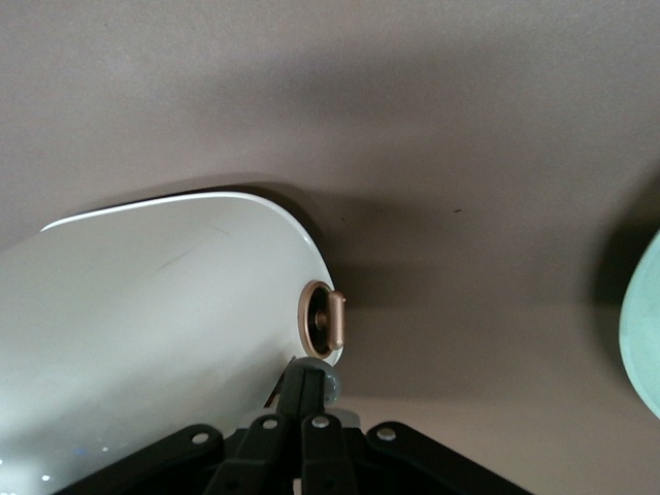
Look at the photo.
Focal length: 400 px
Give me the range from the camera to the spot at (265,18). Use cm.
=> 18.0 centimetres.
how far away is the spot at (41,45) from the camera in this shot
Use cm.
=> 22.4 centimetres.
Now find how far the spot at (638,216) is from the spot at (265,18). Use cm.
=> 18.8 centimetres.
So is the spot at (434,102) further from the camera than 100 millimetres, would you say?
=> Yes.
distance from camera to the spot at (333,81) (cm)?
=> 18.4 centimetres.
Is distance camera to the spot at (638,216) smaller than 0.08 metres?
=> No.
